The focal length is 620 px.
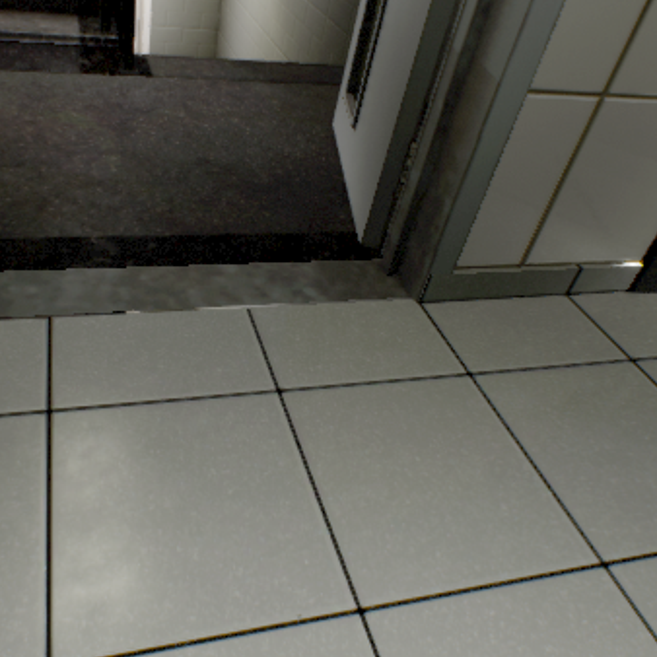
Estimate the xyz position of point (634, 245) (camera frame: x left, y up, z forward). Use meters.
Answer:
(-0.89, 0.25, 1.99)

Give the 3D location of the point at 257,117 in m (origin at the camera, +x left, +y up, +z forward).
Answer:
(0.32, 0.91, 2.62)

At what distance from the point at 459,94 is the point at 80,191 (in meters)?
1.17

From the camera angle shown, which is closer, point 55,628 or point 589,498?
point 55,628

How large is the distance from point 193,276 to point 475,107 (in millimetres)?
829

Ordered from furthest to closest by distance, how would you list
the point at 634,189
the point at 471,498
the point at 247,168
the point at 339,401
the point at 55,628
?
the point at 247,168 → the point at 634,189 → the point at 339,401 → the point at 471,498 → the point at 55,628

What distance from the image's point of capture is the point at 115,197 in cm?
190

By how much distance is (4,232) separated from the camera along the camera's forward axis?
5.40 ft

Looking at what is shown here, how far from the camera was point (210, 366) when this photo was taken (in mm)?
1438

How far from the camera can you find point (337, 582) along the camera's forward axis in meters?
1.12

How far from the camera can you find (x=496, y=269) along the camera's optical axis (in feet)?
6.06

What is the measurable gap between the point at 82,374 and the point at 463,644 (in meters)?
0.90

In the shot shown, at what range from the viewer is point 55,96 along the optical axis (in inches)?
94.3

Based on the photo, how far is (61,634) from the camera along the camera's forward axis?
0.93 m

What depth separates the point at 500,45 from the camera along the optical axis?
1408mm

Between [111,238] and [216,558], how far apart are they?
102cm

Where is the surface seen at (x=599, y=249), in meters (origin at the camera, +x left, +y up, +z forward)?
(-0.78, 0.24, 1.95)

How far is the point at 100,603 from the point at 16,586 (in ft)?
0.45

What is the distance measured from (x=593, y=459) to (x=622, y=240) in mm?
764

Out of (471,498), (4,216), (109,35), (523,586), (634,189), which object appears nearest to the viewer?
(523,586)

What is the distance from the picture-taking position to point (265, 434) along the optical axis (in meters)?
1.33

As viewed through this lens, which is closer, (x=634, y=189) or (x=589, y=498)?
(x=589, y=498)

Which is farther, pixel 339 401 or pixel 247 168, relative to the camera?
pixel 247 168
